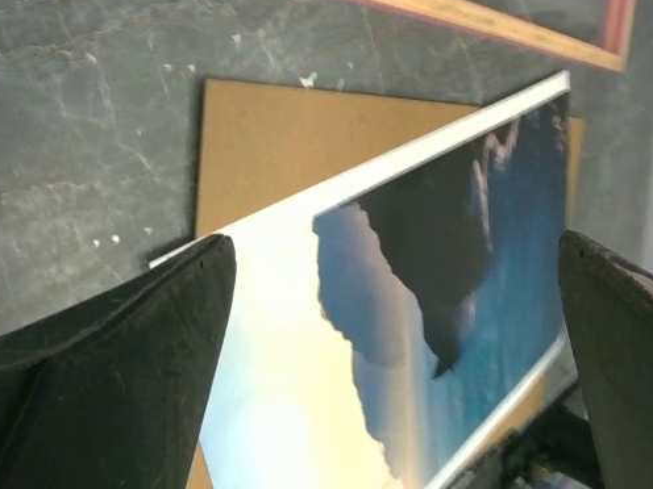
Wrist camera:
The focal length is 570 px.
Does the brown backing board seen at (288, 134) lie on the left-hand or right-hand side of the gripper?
left
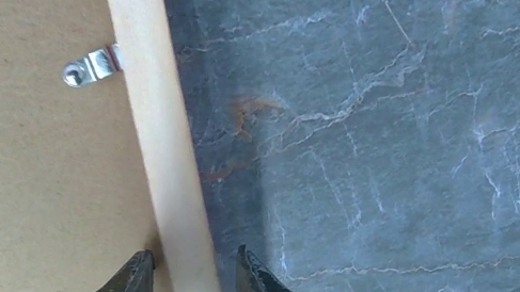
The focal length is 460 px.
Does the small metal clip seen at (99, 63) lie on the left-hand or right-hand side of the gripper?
left
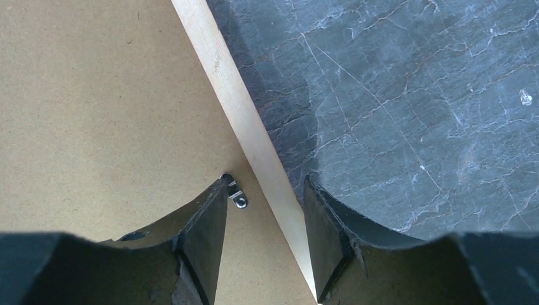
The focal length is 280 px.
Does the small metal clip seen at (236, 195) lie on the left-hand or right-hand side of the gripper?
left
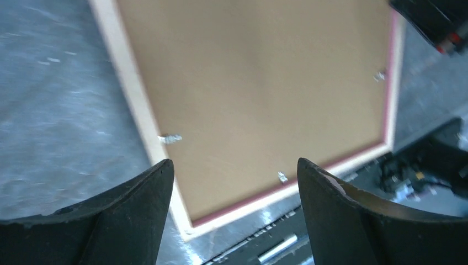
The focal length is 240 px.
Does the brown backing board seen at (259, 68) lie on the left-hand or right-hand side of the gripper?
right
